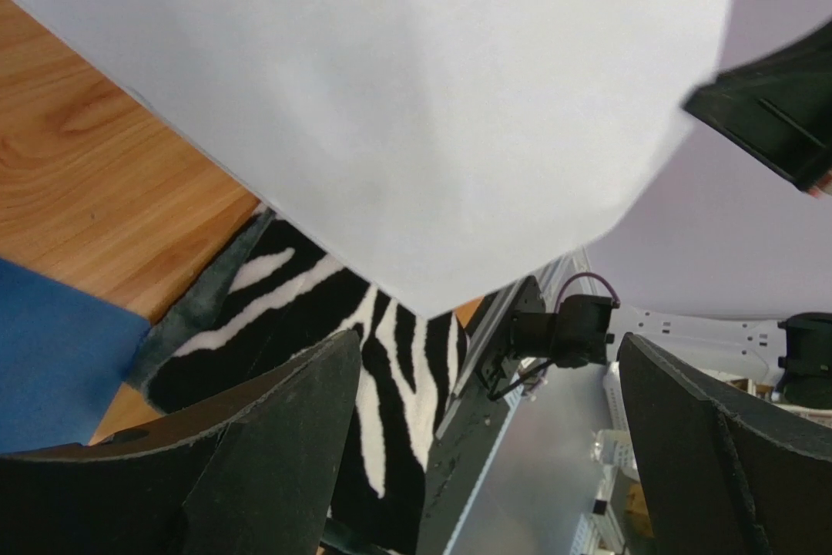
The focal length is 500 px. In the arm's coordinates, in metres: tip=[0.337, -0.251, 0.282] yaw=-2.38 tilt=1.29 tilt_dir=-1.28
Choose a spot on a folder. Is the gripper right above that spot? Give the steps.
Folder: at (49, 348)
Going straight down, the gripper lands at: (111, 347)
Error right in the picture ≈ -0.028 m
Error up in the picture ≈ -0.001 m
Picture right, in the arm's axes = (cos(yaw), sin(yaw)) = (cos(-2.38), sin(-2.38)) = (-0.724, -0.690)
Picture up, in the arm's axes = (-sin(yaw), cos(yaw)) = (0.690, -0.724)
Move = error right × picture right + error up × picture up = -0.028 × (-0.724, -0.690) + (-0.001) × (0.690, -0.724) = (0.020, 0.020) m
New position = tip + move = (0.337, -0.251) + (0.020, 0.020) = (0.357, -0.231) m
Length of the move = √(0.020² + 0.020²) = 0.028 m
Lined up (within 0.02 m)? 0.028 ≥ 0.02, so no
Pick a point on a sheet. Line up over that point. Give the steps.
Sheet: at (431, 116)
Going straight down, the gripper lands at: (111, 347)
Error right in the picture ≈ 0.032 m
Error up in the picture ≈ 0.100 m
Picture right, in the arm's axes = (cos(yaw), sin(yaw)) = (cos(-2.38), sin(-2.38)) = (-0.724, -0.690)
Picture up, in the arm's axes = (-sin(yaw), cos(yaw)) = (0.690, -0.724)
Move = error right × picture right + error up × picture up = 0.032 × (-0.724, -0.690) + 0.100 × (0.690, -0.724) = (0.046, -0.094) m
New position = tip + move = (0.337, -0.251) + (0.046, -0.094) = (0.383, -0.345) m
Length of the move = √(0.046² + (-0.094)²) = 0.105 m
Lined up to begin with (within 0.02 m)? 0.105 ≥ 0.02, so no
